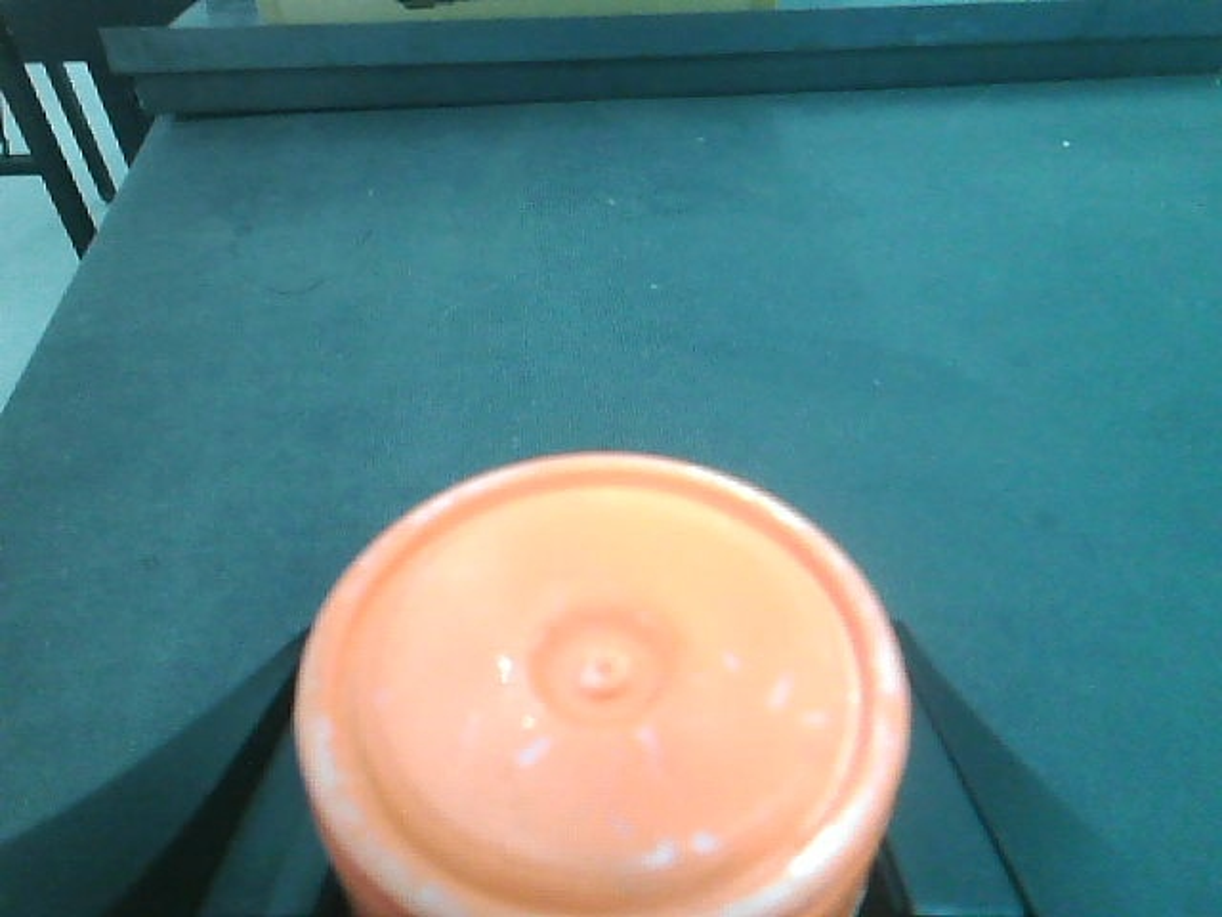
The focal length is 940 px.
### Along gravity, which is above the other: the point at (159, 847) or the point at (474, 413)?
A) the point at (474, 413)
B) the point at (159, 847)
B)

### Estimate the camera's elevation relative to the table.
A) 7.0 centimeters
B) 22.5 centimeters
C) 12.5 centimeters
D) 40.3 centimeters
D)

